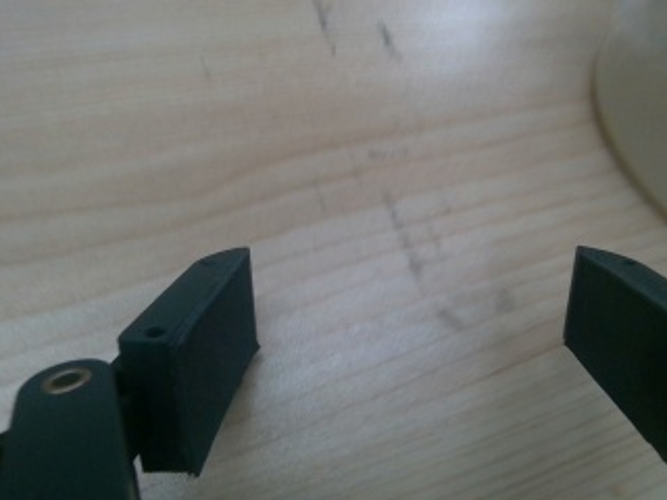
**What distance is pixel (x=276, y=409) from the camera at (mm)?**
107 mm

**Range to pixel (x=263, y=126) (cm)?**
14.6 cm

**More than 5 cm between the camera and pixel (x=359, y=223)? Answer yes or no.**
Yes

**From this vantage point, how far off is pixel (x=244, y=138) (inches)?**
5.6 in

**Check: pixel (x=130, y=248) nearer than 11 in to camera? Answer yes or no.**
Yes

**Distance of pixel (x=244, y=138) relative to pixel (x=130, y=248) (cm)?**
4.8 cm

